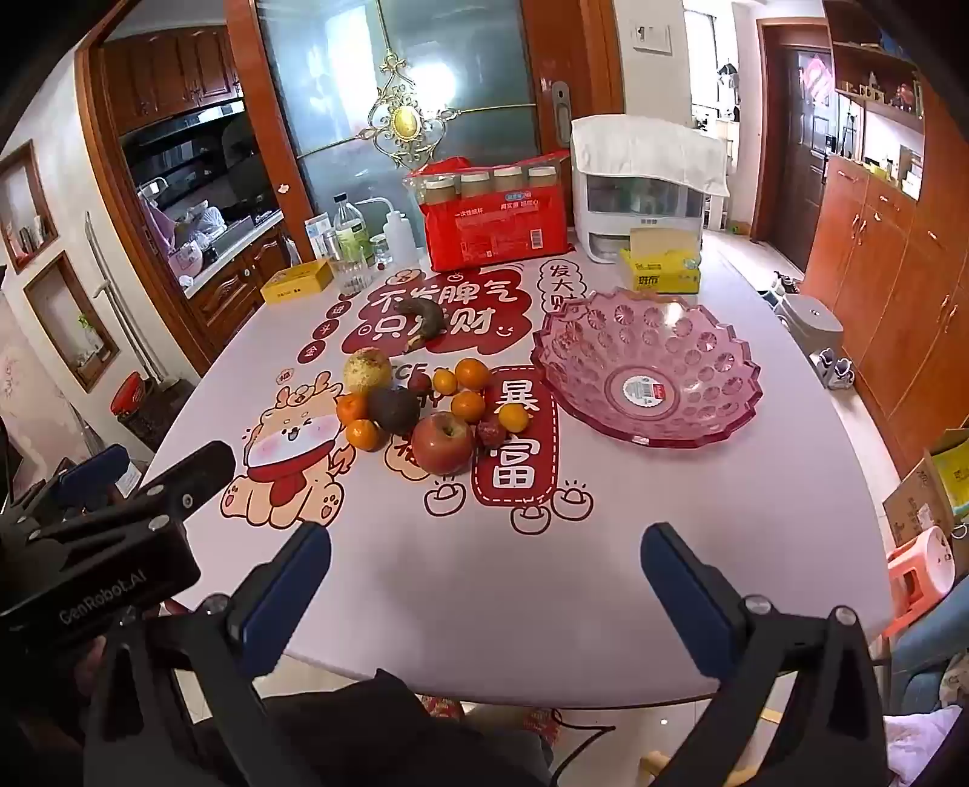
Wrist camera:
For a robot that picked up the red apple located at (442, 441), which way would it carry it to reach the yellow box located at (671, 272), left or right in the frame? right
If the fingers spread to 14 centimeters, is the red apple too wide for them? no
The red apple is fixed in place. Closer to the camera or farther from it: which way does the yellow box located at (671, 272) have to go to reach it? closer
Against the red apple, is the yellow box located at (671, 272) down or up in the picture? up
